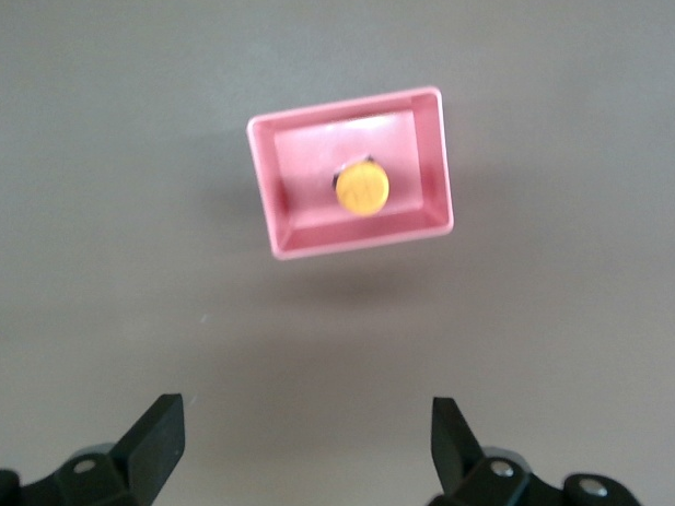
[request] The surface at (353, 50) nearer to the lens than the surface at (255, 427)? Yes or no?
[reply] yes
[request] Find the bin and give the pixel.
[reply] (359, 237)
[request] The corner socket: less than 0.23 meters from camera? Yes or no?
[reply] I can't see the corner socket here.
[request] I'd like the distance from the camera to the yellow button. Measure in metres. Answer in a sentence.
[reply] From the viewpoint of this photo, the yellow button is 0.313 meters away.
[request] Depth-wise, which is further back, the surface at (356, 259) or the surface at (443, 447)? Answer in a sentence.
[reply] Looking at the surface at (356, 259) and the surface at (443, 447), the one further back is the surface at (356, 259).
